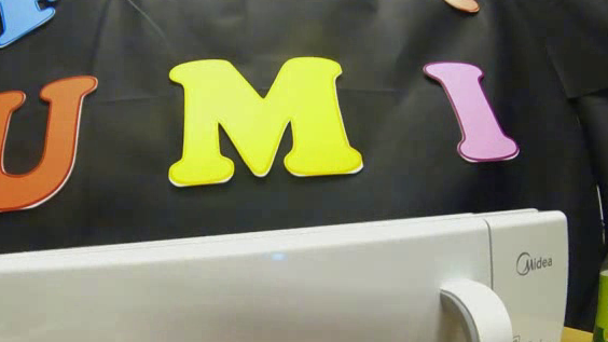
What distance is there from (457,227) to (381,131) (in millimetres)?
515

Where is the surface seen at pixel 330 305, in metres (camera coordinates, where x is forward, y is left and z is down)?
(0.131, -0.012, 0.062)

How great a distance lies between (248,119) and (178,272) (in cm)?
50.3

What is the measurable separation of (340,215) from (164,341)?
472 mm

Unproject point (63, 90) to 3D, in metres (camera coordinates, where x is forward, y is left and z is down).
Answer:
(0.538, 0.453, -0.208)

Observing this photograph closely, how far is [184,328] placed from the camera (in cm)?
12.1

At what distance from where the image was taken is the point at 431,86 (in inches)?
27.77

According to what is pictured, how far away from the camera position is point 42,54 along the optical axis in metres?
0.549

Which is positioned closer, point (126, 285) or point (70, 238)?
point (126, 285)

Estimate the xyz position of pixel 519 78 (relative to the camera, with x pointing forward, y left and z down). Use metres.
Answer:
(0.779, -0.574, -0.318)

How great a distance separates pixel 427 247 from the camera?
143mm

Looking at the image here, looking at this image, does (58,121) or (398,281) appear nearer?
(398,281)

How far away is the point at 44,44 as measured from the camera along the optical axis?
0.557m

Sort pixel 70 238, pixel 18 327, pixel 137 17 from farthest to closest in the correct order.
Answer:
1. pixel 137 17
2. pixel 70 238
3. pixel 18 327

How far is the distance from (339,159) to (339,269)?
0.482 meters

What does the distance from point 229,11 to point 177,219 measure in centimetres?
51.8

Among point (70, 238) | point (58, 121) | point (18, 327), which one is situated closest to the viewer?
point (18, 327)

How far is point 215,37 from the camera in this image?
2.130 ft

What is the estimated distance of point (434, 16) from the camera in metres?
0.793

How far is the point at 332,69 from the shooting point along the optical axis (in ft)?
2.210

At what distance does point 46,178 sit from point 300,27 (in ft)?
1.962

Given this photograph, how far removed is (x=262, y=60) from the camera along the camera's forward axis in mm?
650
